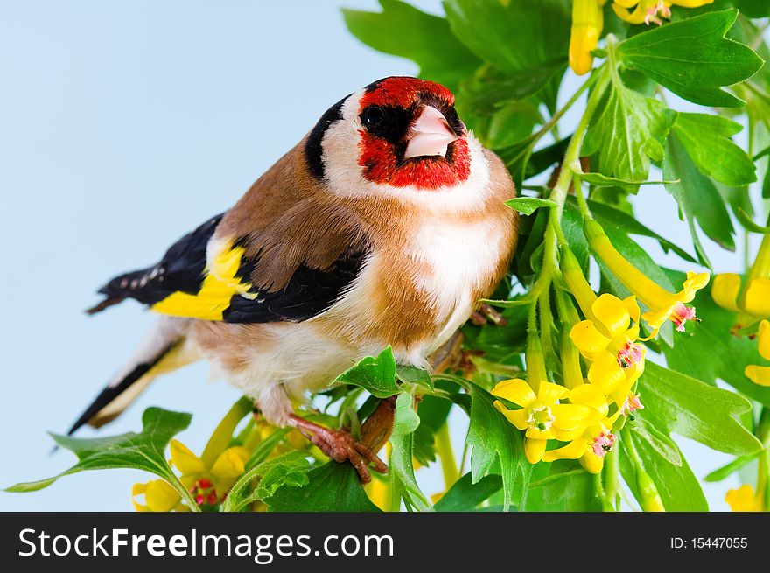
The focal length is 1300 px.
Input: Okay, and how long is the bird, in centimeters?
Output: Along its longest axis, the bird measures 12.0 cm.
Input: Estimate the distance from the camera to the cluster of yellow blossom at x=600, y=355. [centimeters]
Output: The cluster of yellow blossom at x=600, y=355 is at a depth of 25.2 cm.
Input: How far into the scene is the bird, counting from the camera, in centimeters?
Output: The distance between the camera and the bird comes out to 30.5 cm.
